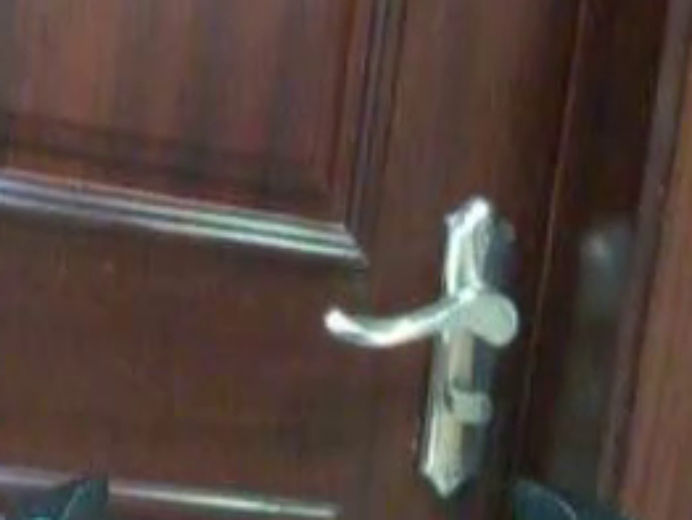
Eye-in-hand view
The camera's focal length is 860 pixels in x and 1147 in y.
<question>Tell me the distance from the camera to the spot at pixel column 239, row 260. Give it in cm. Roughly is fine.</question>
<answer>53</answer>
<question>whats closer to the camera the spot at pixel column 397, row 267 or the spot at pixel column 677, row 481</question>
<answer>spot at pixel column 677, row 481</answer>
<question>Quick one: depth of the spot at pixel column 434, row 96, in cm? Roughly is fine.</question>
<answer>54</answer>
